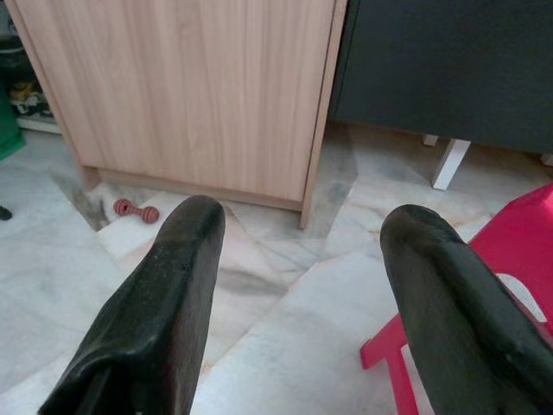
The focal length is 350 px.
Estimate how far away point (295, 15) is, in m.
0.54
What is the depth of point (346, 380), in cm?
60.3
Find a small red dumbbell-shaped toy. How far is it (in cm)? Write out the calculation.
Pixel: (123, 207)
Opposite edges: (114, 205), (158, 217)
Size in the image = sqrt((158 - 114)**2 + (217 - 205)**2) = 46 px
Real size ~ 11.1 cm
Depth = focal length * real size / size in the image = 350 * 11.1 / 46 = 84.5 cm
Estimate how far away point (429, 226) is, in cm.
8.6
